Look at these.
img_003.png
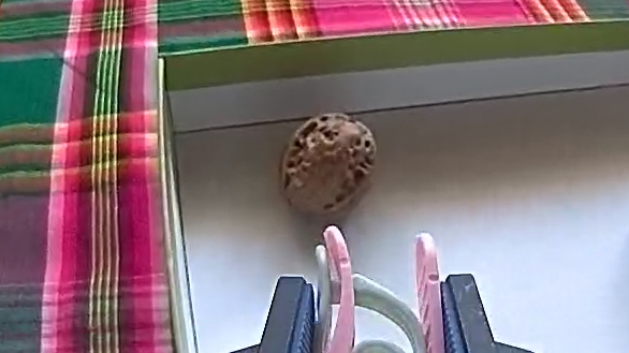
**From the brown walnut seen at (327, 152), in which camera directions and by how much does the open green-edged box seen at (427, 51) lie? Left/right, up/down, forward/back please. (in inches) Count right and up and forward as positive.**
(1.2, 1.3, 1.5)

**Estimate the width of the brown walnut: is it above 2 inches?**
No

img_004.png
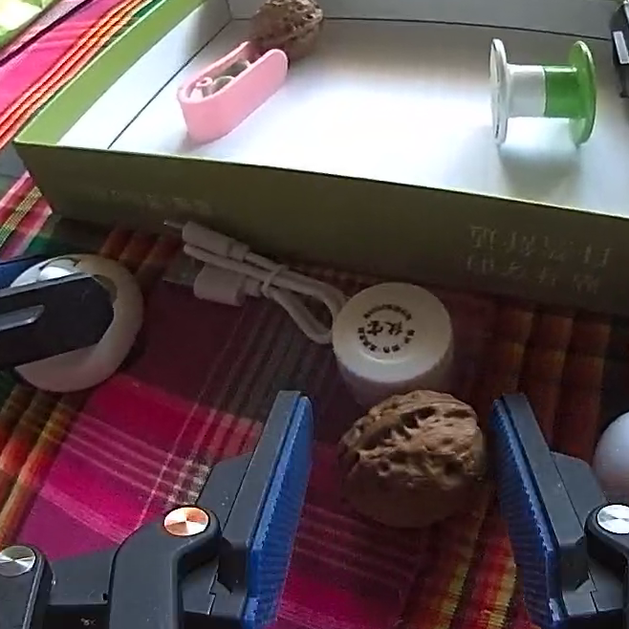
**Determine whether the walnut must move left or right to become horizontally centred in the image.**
left

